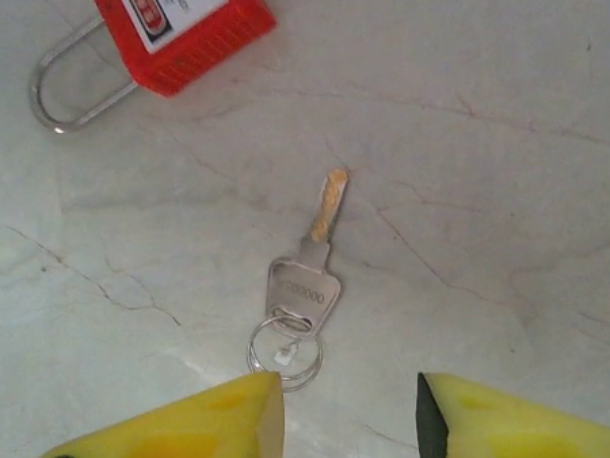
* **depth of the surface at column 26, row 294 (millimetres):** 198
* **depth of the red padlock seen at column 179, row 2 (millimetres):** 158
* **depth of the surface at column 301, row 442 (millimetres):** 168
* **depth of the surface at column 141, row 435 (millimetres):** 73
